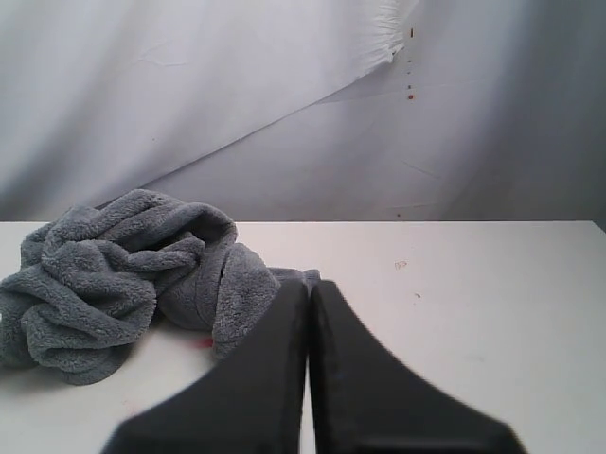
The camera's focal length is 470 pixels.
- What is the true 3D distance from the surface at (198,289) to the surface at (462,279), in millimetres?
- Best guess: 304 millimetres.
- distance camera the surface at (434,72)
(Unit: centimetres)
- Approximately 86 centimetres.
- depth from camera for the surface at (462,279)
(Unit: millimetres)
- Depth: 549 millimetres.
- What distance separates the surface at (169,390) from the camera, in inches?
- It's about 16 inches away.
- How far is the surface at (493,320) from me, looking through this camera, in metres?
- Looks like 0.47 metres.
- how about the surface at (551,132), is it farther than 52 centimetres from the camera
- yes
